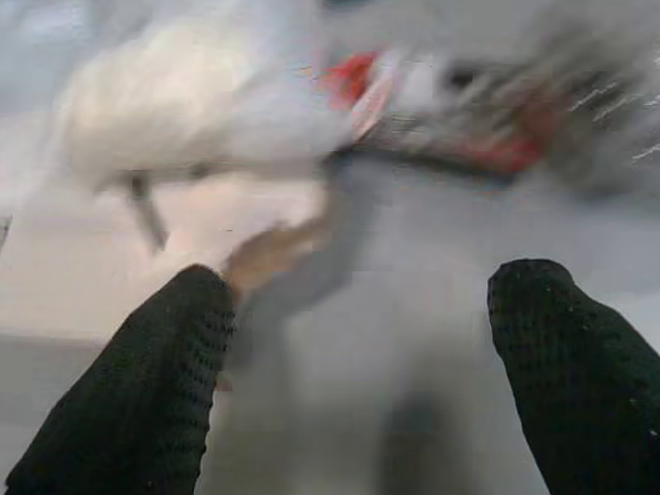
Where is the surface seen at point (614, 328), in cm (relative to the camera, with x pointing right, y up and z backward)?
(3.9, -1.1, -7.1)

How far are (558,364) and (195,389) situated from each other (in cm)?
5.5

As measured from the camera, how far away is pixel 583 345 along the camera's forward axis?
71 mm

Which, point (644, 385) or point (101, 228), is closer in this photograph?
point (644, 385)

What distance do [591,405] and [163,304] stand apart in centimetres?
6.2

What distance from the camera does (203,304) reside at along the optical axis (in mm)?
78

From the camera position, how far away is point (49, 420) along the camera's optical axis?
60mm

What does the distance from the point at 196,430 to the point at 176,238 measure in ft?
0.176

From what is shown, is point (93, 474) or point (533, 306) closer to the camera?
point (93, 474)

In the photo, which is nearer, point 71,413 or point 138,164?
point 71,413

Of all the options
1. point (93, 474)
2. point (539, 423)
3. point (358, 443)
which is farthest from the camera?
point (358, 443)

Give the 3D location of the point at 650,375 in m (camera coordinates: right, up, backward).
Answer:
(0.039, -0.016, -0.063)

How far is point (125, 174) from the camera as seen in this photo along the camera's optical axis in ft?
0.416

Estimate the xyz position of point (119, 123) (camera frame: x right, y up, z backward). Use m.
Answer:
(-0.049, 0.029, -0.119)

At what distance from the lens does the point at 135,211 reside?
123mm

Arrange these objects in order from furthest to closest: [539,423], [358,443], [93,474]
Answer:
[358,443] > [539,423] > [93,474]

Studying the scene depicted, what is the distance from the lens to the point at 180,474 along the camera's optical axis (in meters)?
0.070

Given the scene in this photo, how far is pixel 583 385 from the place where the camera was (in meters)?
0.070

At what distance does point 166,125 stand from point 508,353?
0.293 ft

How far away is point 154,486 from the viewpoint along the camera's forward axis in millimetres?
63

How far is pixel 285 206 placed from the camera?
0.397 ft
